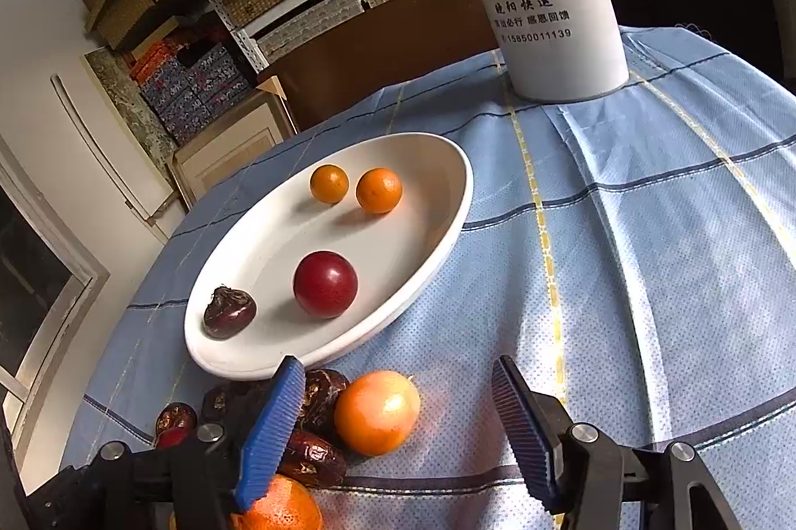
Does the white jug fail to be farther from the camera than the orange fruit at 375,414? No.
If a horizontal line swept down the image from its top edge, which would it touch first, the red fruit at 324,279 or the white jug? The white jug.
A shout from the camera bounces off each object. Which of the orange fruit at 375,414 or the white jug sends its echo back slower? The white jug.
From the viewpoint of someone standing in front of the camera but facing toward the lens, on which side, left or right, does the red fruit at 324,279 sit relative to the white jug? Right.
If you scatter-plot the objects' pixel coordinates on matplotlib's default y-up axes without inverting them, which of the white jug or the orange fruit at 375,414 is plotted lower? The white jug.
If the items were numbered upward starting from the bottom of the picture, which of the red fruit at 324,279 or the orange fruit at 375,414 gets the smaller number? The orange fruit.
